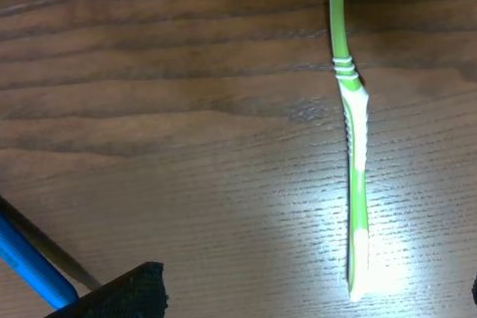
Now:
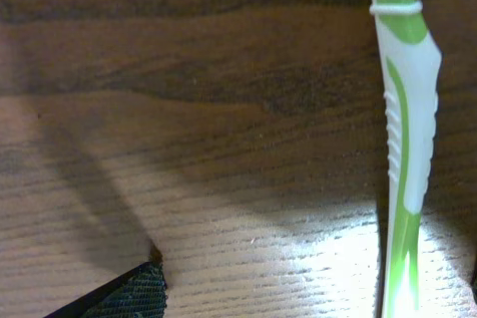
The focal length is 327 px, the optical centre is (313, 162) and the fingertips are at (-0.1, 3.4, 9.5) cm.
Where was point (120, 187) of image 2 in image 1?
[206, 160]
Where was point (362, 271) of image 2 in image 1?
[338, 210]
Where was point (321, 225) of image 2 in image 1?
[314, 182]
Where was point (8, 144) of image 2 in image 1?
[154, 138]
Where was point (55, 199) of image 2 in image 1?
[172, 167]
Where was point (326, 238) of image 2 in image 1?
[317, 191]
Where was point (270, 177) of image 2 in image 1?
[287, 155]
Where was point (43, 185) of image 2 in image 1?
[168, 159]
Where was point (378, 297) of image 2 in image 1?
[348, 228]
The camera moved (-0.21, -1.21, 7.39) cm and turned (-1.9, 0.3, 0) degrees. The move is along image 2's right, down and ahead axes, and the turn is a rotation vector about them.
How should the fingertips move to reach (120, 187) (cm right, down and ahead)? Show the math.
In image 1: (206, 160)
Lens distortion: small
With the camera's turn undone = (206, 160) rotated by (1.9, -0.3, 0) degrees = (204, 149)
Shift in x = 204 - 120 = 84 px
Pixels from centre = 204 - 313 = -109 px
Depth = (focal length · move right - pixels from centre · move ahead) / shift = (327 · (-0.21) - (-109) · 7.39) / 84 = (-68.67 - (-805.51)) / 84 = 736.84 / 84 = 8.8 cm
Right of the camera = (x - centre x) · depth / focal length = (120 - 313) · 8.8 / 327 = -5.2 cm
Down from the camera = (y - centre y) · depth / focal length = (187 - 162) · 8.8 / 327 = 0.7 cm
From the fingertips = (right, down, depth) - fingertips = (-5.2, 0.7, 8.8) - (-0.1, 3.4, 9.5) = (-5.1, -2.7, -0.7) cm
Is that point where the fingertips would close? no
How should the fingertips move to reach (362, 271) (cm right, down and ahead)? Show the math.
In image 1: (338, 210)
Lens distortion: small
With the camera's turn undone = (338, 210) rotated by (1.9, -0.3, 0) degrees = (336, 199)
Shift in y = 199 - 271 = -72 px
Pixels from centre = 199 - 162 = 37 px
Depth = (focal length · move down - pixels from centre · move ahead) / shift = (327 · (-1.21) - 37 · 7.39) / (-72) = (-395.67 - 273.43) / (-72) = -669.1 / (-72) = 9.3 cm
Right of the camera = (x - centre x) · depth / focal length = (362 - 313) · 9.3 / 327 = 1.4 cm
Down from the camera = (y - centre y) · depth / focal length = (271 - 162) · 9.3 / 327 = 3.1 cm
From the fingertips = (right, down, depth) - fingertips = (1.4, 3.1, 9.3) - (-0.1, 3.4, 9.5) = (1.5, -0.3, -0.2) cm
Is that point where the fingertips would close? yes
